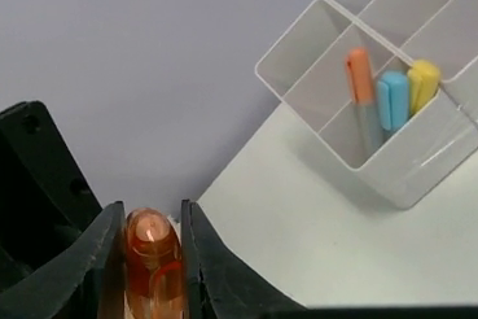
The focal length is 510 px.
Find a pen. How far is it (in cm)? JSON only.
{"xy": [359, 73], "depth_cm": 40.7}
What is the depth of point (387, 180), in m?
0.42
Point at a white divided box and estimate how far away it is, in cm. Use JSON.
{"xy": [451, 9], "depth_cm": 40.6}
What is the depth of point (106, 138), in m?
0.71
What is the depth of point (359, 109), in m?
0.42
